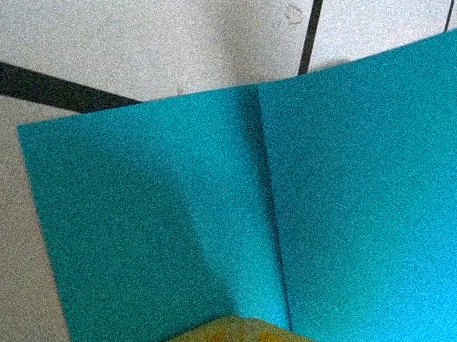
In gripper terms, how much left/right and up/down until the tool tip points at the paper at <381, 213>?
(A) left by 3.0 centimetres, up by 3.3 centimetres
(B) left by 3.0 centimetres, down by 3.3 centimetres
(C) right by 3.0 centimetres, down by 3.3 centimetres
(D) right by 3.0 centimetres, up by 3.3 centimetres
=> D
